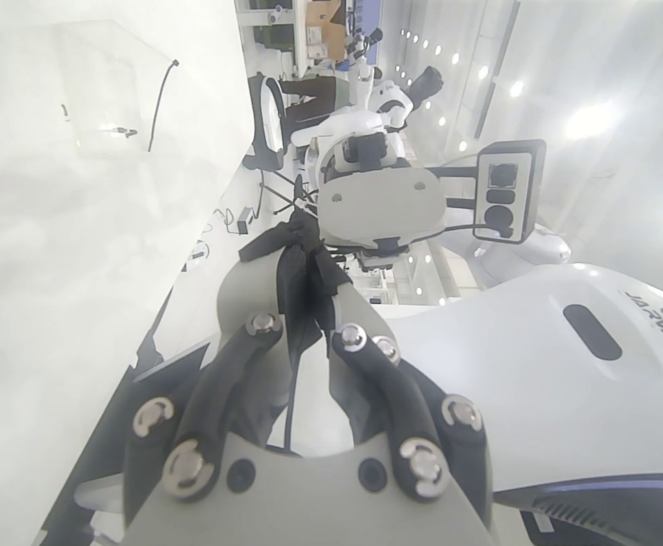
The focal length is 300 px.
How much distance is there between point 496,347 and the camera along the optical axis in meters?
0.381

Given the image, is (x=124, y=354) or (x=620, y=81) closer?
(x=124, y=354)

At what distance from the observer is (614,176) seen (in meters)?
3.494

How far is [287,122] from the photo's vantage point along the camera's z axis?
243.4 cm

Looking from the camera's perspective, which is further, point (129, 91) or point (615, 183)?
point (615, 183)

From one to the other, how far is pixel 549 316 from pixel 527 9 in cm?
562.0

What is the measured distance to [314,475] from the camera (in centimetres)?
6.2

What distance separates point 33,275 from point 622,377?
1.643 feet

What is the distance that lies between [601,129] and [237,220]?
13.546 ft

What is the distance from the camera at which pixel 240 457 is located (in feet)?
0.211

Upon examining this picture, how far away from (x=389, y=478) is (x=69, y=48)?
0.337 metres

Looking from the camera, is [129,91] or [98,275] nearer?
[98,275]

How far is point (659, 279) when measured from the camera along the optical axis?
3243 millimetres

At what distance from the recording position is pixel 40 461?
0.209 meters

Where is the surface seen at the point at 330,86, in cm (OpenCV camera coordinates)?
(-1.4, -155.9, 245.1)

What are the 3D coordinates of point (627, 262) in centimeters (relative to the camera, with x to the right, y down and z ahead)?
(318.0, -13.2, 348.0)

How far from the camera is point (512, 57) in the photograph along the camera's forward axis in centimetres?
431.8

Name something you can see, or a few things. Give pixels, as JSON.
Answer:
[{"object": "black zip tie", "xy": [159, 106]}]
